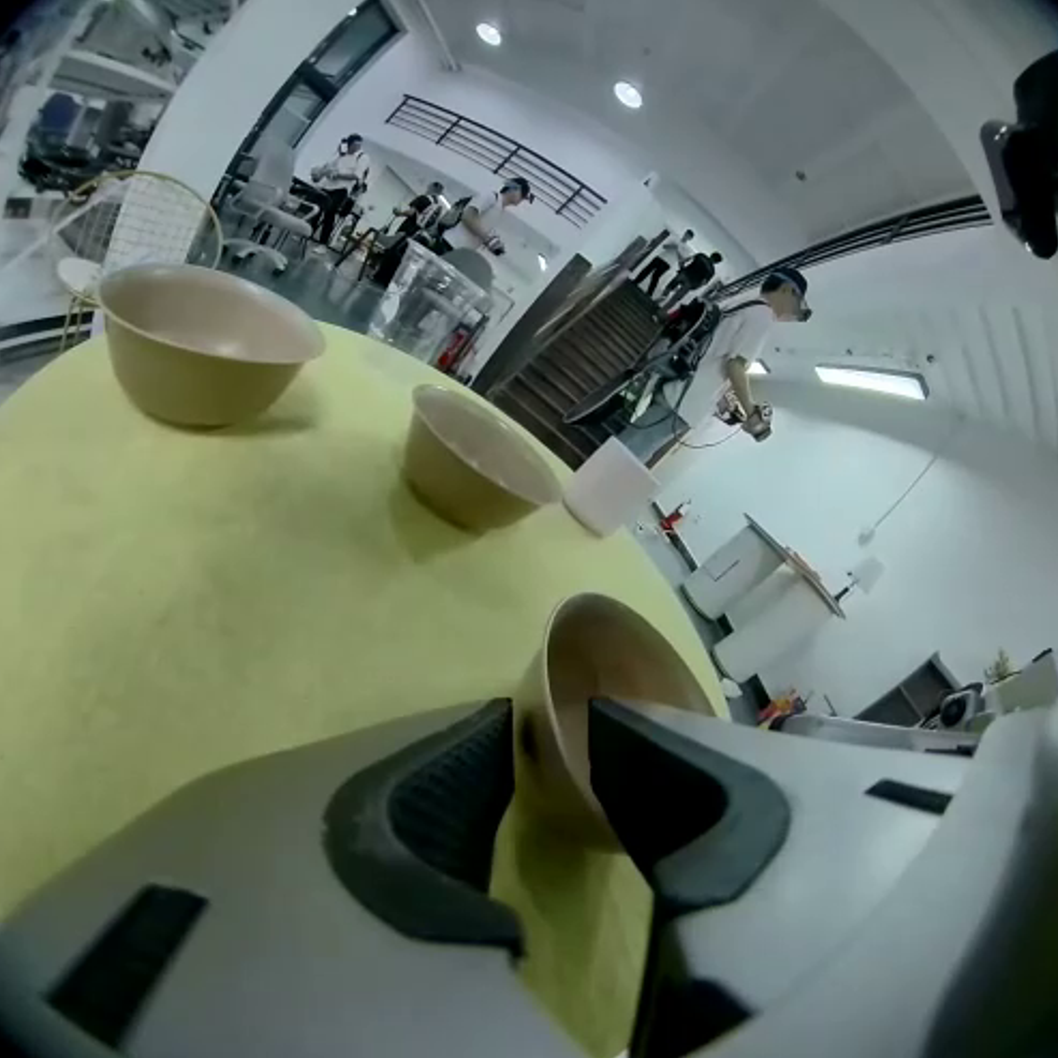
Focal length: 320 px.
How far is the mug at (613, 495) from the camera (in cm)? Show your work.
True size: about 8.5 cm
Endpoints: (584, 466), (637, 519)
Size in the image = sqrt((637 - 584)^2 + (519 - 466)^2) = 75 px
Depth = focal length * true size / size in the image = 320 * 8.5 / 75 = 36.3 cm
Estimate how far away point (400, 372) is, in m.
0.288
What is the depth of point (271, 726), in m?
0.068
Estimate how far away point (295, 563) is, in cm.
10.7
